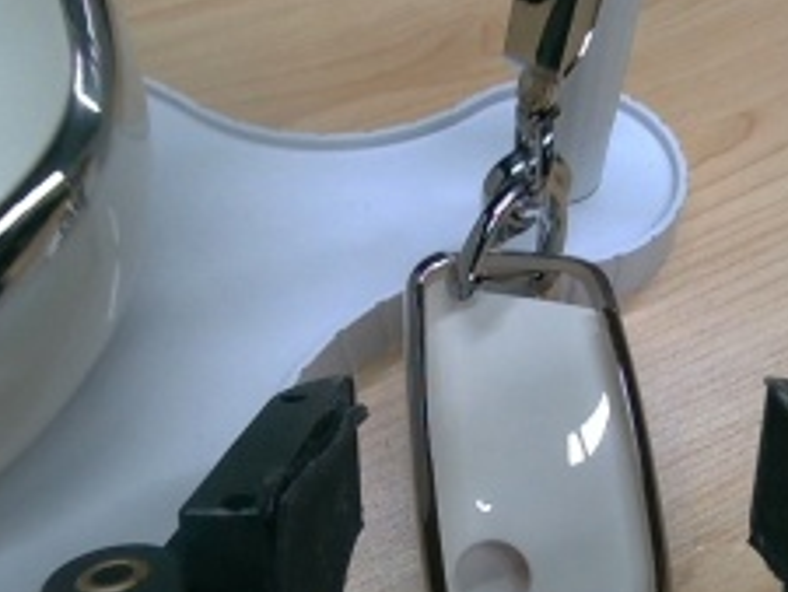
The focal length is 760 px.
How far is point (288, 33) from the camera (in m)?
0.212
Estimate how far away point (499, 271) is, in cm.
13.2
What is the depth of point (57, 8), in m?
0.099
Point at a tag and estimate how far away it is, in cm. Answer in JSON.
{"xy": [534, 478], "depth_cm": 12.6}
